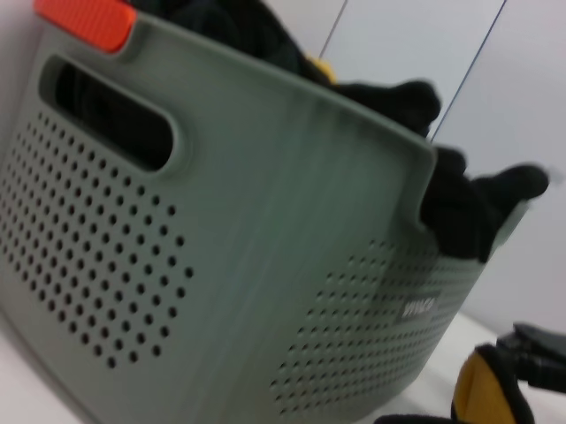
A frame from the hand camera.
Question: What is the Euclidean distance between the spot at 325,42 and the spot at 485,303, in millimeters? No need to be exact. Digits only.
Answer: 398

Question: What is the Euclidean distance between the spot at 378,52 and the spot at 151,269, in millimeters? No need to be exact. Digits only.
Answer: 433

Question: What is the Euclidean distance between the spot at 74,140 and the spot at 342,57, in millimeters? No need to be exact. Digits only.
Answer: 364

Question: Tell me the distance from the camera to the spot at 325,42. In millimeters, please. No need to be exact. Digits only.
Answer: 556

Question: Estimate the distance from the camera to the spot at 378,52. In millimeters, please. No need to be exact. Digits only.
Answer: 595

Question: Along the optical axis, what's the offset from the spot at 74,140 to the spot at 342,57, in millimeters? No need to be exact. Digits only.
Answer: 292

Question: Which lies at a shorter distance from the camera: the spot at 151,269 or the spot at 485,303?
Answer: spot at 151,269

